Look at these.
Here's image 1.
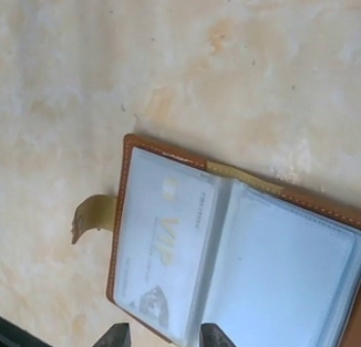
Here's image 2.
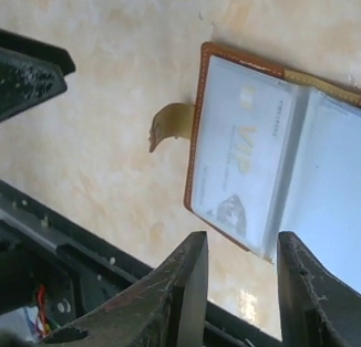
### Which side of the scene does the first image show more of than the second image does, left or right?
right

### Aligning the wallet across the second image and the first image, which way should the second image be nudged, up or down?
down

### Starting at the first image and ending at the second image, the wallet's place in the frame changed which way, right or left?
right

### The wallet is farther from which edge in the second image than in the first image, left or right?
left

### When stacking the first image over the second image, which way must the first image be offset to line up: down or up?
up

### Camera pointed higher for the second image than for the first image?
no

